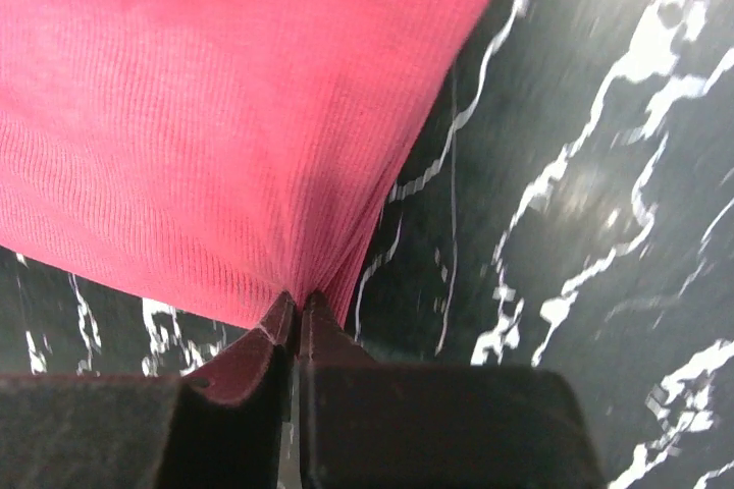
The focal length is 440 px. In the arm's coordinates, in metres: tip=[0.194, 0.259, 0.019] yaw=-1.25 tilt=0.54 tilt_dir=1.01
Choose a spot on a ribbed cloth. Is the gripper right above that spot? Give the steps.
Ribbed cloth: at (170, 145)
Going straight down, the gripper lands at: (307, 291)
Gap right in the picture ≈ -0.035 m
Gap up in the picture ≈ 0.053 m
Picture right, in the arm's axes = (cos(yaw), sin(yaw)) = (cos(-1.25), sin(-1.25)) = (0.315, -0.949)
Picture up, in the arm's axes = (-sin(yaw), cos(yaw)) = (0.949, 0.315)
Move = gap right * picture right + gap up * picture up = -0.035 * (0.315, -0.949) + 0.053 * (0.949, 0.315) = (0.039, 0.050) m
New position = tip + move = (0.194, 0.259) + (0.039, 0.050) = (0.233, 0.309) m
Distance to move = sqrt(0.039^2 + 0.050^2) = 0.063 m
Lined up (within 0.02 m)? 0.063 >= 0.02, so no
